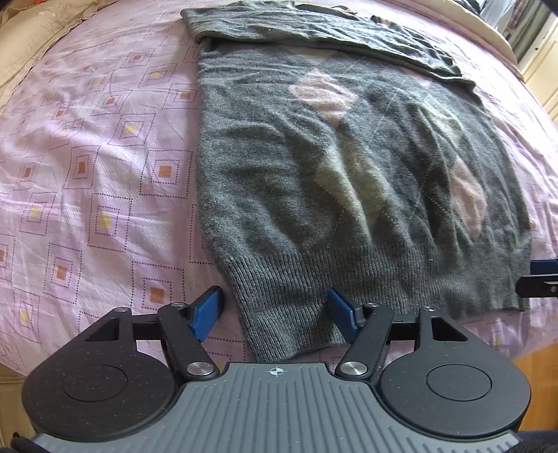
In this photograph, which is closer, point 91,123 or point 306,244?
point 306,244

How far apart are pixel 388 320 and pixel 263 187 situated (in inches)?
4.64

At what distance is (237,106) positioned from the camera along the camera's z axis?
195 mm

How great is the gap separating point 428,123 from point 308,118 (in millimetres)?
132

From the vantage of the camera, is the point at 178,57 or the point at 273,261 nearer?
the point at 273,261

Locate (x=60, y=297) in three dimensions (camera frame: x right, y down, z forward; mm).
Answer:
(-156, 47, 135)

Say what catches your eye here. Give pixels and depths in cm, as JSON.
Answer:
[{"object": "sweater", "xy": [286, 313], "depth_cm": 14.5}]

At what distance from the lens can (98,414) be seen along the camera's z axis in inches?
1.46

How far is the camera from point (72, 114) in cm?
19.0

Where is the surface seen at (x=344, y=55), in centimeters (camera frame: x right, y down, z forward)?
(8.2, -21.3, 25.3)

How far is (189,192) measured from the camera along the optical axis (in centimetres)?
16.9

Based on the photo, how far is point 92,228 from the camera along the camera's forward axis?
15.3cm

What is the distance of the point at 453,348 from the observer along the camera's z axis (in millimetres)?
61

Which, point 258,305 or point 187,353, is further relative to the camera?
point 258,305

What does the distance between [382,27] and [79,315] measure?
522mm

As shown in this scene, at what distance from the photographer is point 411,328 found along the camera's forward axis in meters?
0.085

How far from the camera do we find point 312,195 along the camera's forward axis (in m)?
0.172

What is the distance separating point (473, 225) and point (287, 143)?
7.14 inches
